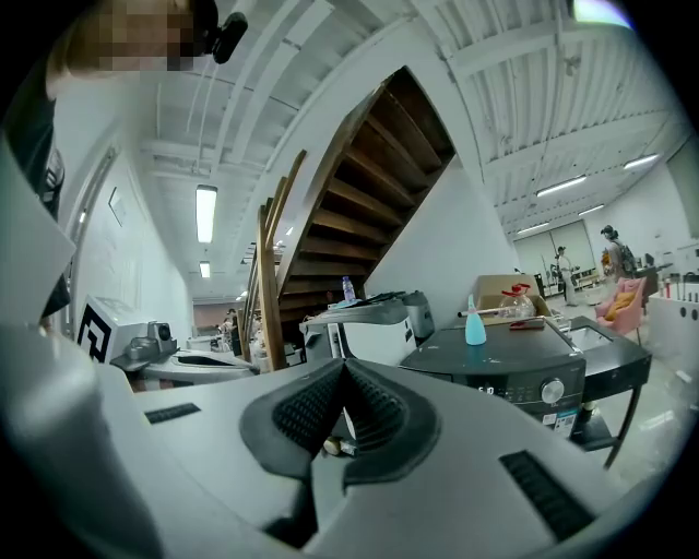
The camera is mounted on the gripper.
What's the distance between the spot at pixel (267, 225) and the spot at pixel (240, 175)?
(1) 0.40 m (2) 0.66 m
(2)
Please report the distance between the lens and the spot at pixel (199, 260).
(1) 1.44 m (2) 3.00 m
(2)
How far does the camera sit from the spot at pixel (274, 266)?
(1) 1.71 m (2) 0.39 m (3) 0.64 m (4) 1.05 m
(1)
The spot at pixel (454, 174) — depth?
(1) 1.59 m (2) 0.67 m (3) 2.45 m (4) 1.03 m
(1)
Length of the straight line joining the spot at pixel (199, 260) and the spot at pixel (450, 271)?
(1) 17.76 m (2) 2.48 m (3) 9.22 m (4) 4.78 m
(4)
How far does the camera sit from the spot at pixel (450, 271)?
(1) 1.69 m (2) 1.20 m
(1)
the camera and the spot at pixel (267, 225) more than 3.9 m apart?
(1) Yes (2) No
(2)
